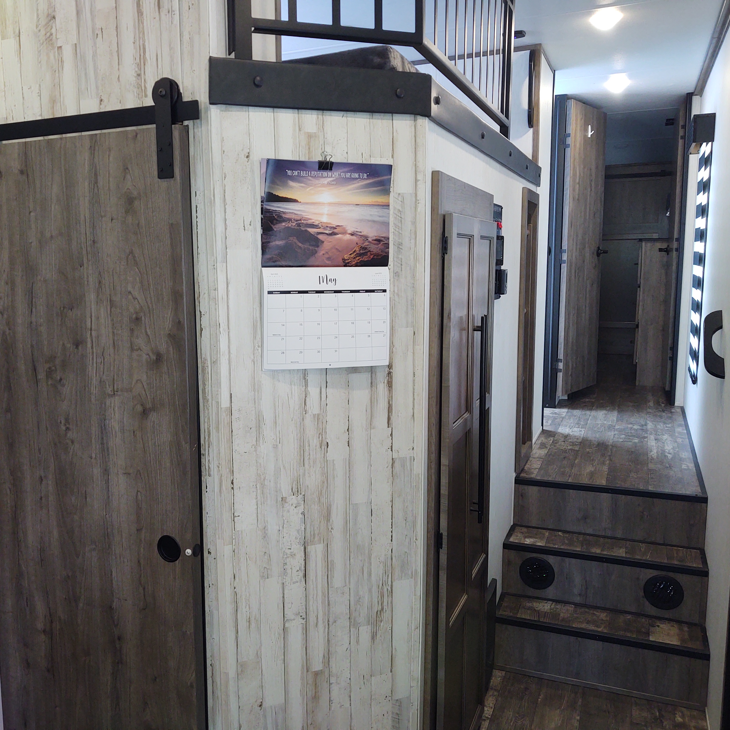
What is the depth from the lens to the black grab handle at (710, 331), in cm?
261.1
